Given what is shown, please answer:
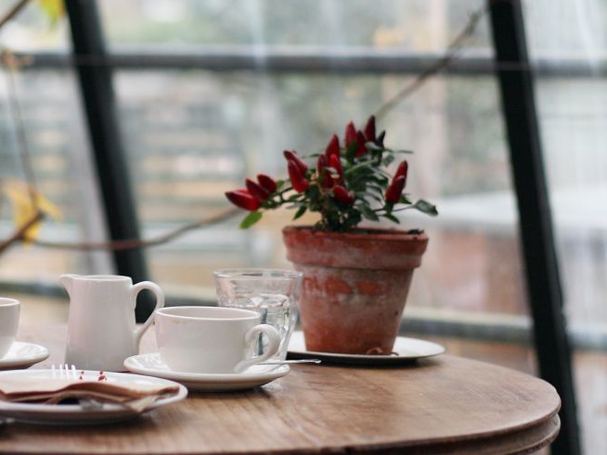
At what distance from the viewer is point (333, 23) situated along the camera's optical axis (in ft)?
9.79

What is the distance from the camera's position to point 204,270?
3232 millimetres

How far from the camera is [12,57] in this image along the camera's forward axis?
316 cm

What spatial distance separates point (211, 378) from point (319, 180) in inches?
14.2

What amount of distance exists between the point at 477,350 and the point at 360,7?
2.54 feet

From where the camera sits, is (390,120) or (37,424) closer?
(37,424)

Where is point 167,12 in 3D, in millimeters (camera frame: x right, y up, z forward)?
(-316, 498, 3142)

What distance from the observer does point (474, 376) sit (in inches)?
63.2

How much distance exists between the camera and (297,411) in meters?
1.34

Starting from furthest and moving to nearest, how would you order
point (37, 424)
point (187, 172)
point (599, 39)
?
point (187, 172), point (599, 39), point (37, 424)

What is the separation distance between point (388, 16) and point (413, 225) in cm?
45

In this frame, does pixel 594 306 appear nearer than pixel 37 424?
No

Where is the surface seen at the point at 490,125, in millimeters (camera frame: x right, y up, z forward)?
(388, 211, 2850)

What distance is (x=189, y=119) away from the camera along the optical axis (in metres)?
3.17

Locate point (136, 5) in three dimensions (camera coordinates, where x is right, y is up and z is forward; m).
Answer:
(-0.39, 0.52, 3.17)

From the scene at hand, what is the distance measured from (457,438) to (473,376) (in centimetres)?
37

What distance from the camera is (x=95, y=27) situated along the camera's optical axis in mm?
3195

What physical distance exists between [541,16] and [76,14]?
1.10 m

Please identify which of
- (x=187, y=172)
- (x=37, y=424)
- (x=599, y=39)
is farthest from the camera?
(x=187, y=172)

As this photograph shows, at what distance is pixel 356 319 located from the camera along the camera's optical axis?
1.67 metres

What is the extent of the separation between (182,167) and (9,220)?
541 mm

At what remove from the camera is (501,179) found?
2.85 metres

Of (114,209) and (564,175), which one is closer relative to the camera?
(564,175)
